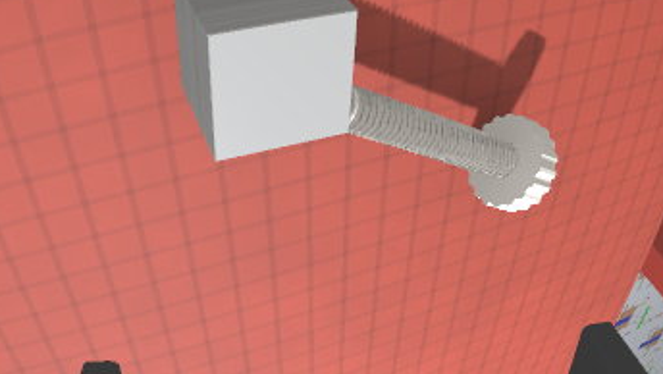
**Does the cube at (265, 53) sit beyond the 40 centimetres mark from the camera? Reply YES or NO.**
NO.

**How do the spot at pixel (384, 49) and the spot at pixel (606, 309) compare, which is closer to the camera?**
Out of the spot at pixel (384, 49) and the spot at pixel (606, 309), closest to the camera is the spot at pixel (384, 49).

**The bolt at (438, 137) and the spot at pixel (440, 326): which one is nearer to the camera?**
Of the spot at pixel (440, 326) and the bolt at (438, 137), the one nearer the lens is the bolt at (438, 137).

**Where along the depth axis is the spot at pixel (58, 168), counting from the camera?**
Measured from the camera, the spot at pixel (58, 168) is 22.5 centimetres away.

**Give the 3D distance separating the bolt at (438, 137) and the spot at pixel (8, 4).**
The straight-line distance between the bolt at (438, 137) and the spot at pixel (8, 4) is 14.8 centimetres.

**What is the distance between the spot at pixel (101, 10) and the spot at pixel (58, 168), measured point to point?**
In the real scene, the spot at pixel (101, 10) and the spot at pixel (58, 168) are separated by 5.9 centimetres, point to point.

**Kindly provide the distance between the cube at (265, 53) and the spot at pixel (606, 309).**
The spot at pixel (606, 309) lies at a distance from the cube at (265, 53) of about 37.7 centimetres.

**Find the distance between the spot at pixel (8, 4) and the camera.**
Seen from the camera, the spot at pixel (8, 4) lies at a depth of 18.3 centimetres.

